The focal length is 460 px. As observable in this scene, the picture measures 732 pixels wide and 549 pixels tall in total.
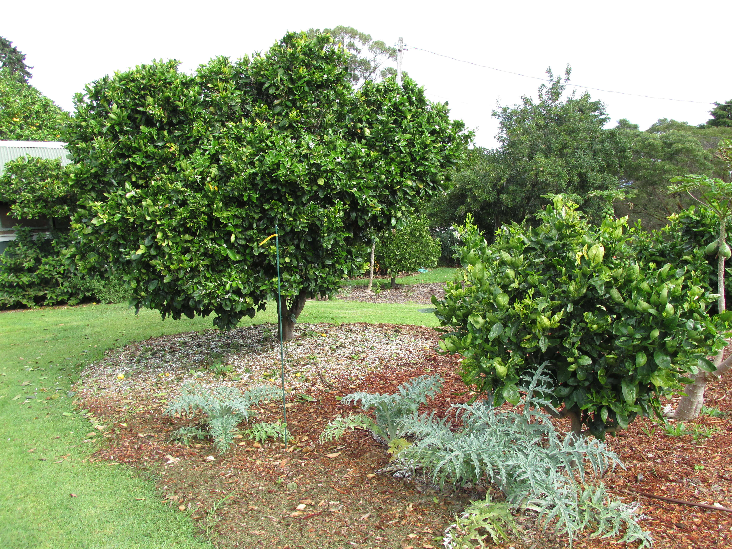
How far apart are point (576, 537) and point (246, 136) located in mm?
4236

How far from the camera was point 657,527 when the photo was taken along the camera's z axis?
98.6 inches

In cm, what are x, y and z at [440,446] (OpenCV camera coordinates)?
(43, 100, 267)

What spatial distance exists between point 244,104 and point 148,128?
3.37 feet

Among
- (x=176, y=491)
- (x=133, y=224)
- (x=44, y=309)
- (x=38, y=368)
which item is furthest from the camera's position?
(x=44, y=309)

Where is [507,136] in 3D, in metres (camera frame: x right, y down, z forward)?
(6.07, -5.89, 19.61)

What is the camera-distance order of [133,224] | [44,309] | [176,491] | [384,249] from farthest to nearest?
[384,249], [44,309], [133,224], [176,491]

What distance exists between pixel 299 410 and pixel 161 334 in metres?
4.19

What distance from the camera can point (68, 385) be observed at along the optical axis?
17.4 ft

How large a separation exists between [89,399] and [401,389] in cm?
354

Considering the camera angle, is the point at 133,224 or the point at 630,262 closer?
the point at 630,262

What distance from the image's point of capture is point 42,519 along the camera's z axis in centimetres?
283

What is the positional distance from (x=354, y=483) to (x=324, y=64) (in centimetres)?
420

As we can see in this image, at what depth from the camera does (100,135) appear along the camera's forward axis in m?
4.84

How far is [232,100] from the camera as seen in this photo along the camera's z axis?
4.84 meters

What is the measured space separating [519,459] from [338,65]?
4565 mm

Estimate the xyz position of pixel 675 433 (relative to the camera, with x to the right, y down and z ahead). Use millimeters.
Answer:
(2158, 1108, 3201)

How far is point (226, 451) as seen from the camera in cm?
348

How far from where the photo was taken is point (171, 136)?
4.82 meters

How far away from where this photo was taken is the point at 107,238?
4.71 meters

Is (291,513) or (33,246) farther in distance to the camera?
(33,246)

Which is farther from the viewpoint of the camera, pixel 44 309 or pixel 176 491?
pixel 44 309

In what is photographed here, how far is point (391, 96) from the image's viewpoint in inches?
204
